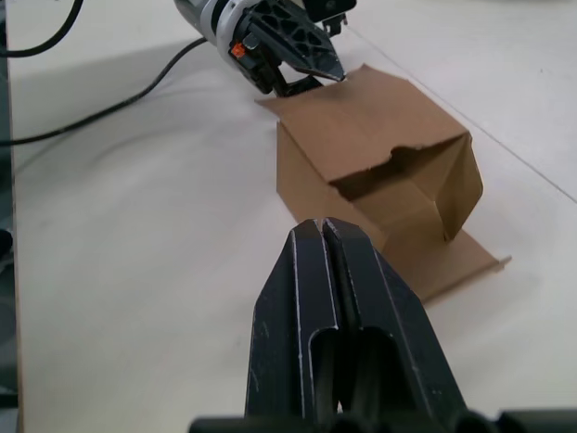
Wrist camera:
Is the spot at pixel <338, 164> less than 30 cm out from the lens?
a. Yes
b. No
a
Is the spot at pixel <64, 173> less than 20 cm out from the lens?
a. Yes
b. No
b
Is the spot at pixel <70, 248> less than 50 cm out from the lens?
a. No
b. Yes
b
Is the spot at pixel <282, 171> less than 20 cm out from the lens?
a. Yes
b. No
b
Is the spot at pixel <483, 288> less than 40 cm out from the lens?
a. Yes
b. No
a
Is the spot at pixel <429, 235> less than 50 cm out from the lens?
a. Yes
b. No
a
